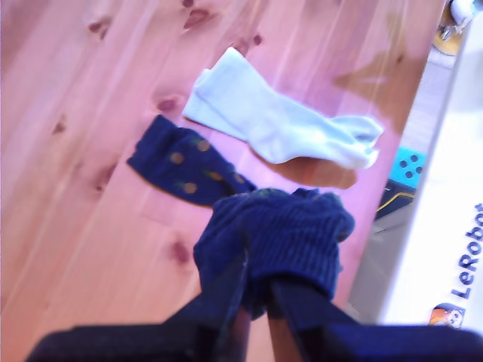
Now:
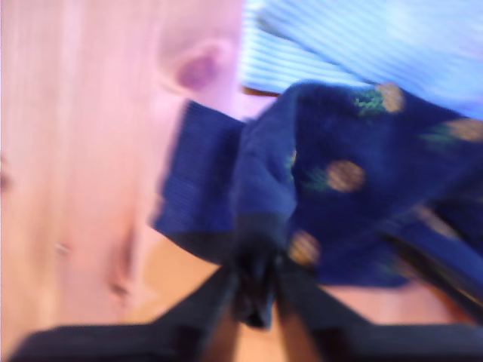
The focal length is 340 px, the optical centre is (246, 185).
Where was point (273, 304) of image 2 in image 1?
on the gripper
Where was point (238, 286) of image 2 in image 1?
on the gripper
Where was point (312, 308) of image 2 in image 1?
on the gripper
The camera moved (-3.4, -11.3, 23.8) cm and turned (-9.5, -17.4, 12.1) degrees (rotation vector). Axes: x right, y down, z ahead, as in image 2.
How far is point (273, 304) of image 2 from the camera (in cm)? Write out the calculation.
Same point in image 1: it moves with the camera, so can't triangulate
Estimated depth ≈ 11.4 cm
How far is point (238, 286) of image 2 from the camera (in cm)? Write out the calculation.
Same point in image 1: it moves with the camera, so can't triangulate
Estimated depth ≈ 10.8 cm
